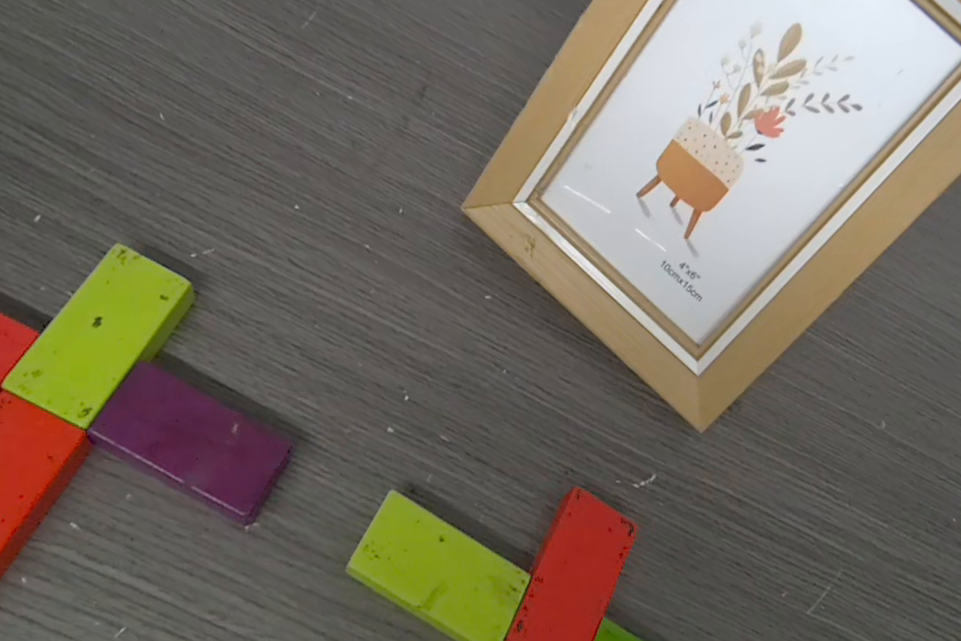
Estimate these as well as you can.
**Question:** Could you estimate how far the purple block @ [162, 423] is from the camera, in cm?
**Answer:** 25.2

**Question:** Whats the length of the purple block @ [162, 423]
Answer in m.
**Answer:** 0.060

